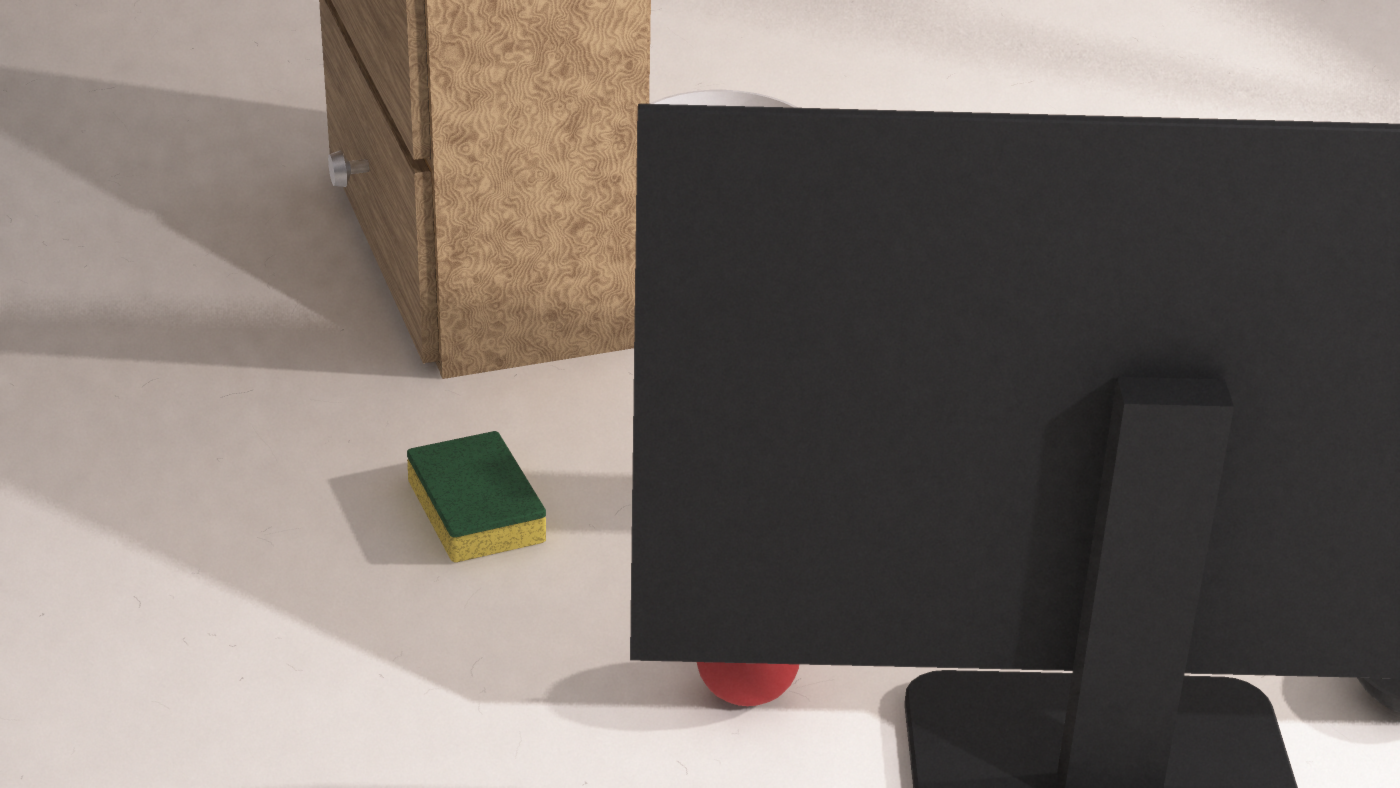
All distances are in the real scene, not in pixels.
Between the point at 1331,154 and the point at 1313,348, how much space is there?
11.0 centimetres

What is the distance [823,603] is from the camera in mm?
1251

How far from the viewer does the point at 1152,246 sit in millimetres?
1127

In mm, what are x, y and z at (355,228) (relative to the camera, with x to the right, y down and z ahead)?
(-276, -133, 1843)

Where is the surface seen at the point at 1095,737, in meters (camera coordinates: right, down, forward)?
(0.218, 0.190, 1.268)

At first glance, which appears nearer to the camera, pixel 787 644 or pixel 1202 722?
pixel 787 644

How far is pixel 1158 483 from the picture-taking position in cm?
117.3

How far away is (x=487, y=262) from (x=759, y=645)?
0.46 metres

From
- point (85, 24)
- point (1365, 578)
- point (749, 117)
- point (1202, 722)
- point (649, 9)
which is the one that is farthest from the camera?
point (85, 24)

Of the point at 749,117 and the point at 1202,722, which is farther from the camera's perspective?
the point at 1202,722

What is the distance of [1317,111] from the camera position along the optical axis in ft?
6.79

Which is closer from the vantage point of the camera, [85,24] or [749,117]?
[749,117]

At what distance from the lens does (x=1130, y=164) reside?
1103mm

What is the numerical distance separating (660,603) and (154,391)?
54.6cm

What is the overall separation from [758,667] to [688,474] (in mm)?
182

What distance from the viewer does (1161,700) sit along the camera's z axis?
1253 mm

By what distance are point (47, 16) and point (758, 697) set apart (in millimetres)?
1173

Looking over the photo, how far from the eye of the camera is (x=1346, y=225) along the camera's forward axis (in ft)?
3.68

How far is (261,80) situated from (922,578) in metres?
1.04

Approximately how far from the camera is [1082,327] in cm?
115.3

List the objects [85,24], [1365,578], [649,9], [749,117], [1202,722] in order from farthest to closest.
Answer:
[85,24], [649,9], [1202,722], [1365,578], [749,117]

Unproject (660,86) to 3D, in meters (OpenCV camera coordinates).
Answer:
(-0.036, -0.278, 2.076)

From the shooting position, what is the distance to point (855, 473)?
47.36 inches
